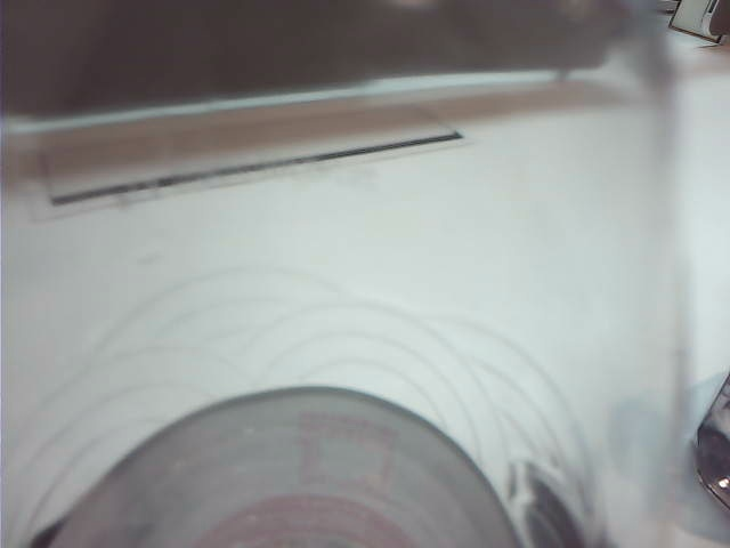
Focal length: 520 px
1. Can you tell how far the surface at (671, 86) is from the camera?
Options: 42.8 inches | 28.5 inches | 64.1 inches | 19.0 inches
28.5 inches
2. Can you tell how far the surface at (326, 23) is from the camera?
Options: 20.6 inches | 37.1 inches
20.6 inches
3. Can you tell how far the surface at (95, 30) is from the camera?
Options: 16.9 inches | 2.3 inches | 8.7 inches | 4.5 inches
16.9 inches
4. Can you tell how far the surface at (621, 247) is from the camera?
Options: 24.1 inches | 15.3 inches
15.3 inches
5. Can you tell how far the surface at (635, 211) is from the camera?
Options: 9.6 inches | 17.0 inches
17.0 inches
